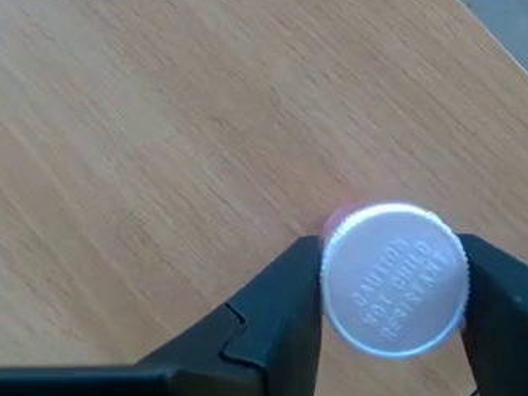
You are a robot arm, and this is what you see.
Q: In a straight line, how far is the small white-capped pink medicine bottle @ (x=395, y=281) from the fingertips? Measure in centimeters.
A: roughly 1.7 cm
